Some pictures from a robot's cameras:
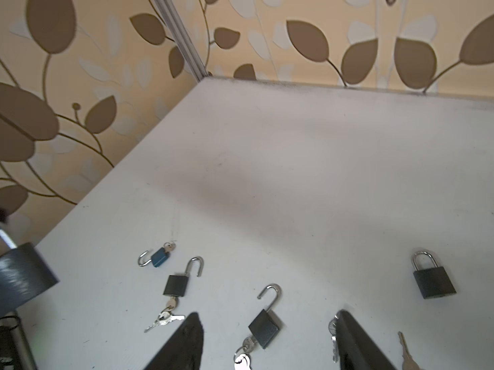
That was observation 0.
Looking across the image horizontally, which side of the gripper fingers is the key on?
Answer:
Right
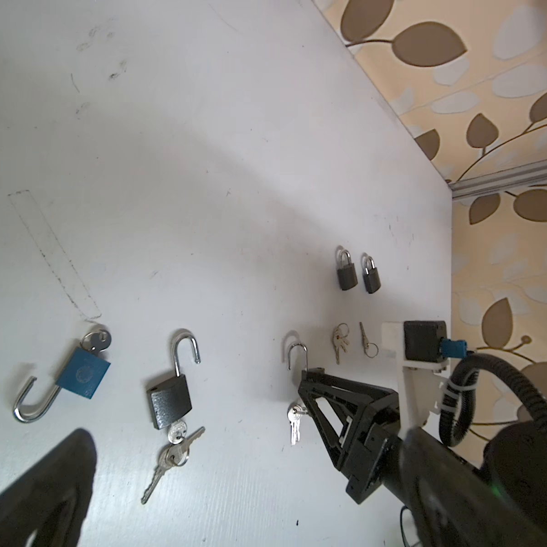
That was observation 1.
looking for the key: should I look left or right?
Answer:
Left
